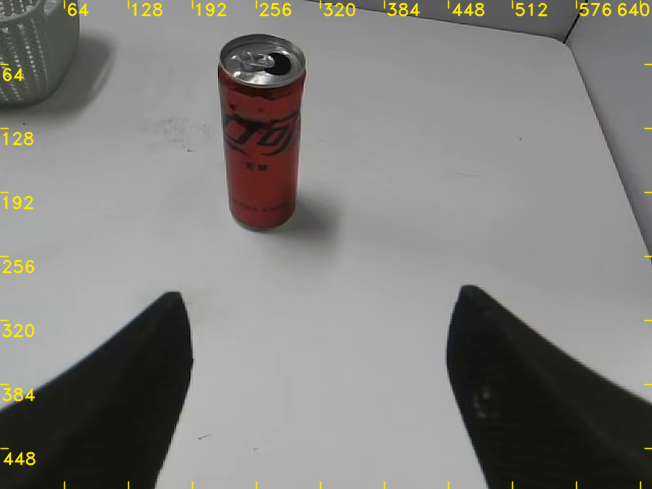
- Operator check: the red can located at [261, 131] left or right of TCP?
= left
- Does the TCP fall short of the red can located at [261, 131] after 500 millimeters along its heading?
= no
